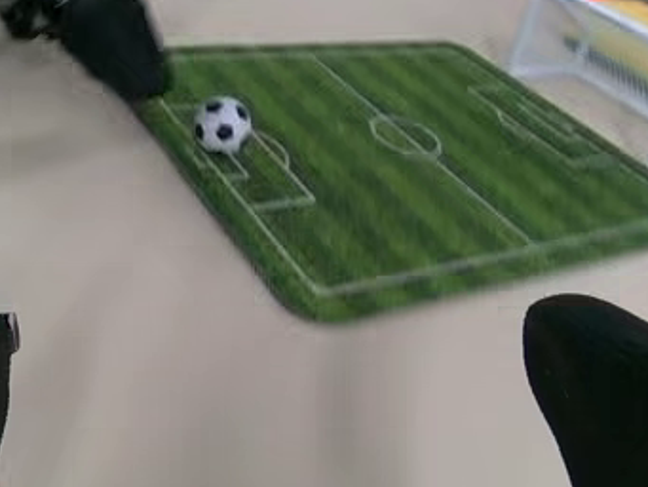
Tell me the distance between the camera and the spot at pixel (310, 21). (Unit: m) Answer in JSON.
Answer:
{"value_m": 0.449}
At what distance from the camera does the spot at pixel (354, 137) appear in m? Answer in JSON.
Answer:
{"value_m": 0.343}
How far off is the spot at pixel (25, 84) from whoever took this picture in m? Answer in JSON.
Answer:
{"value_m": 0.315}
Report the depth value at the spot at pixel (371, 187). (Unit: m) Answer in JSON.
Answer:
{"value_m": 0.312}
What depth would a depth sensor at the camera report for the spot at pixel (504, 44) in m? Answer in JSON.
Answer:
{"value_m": 0.501}
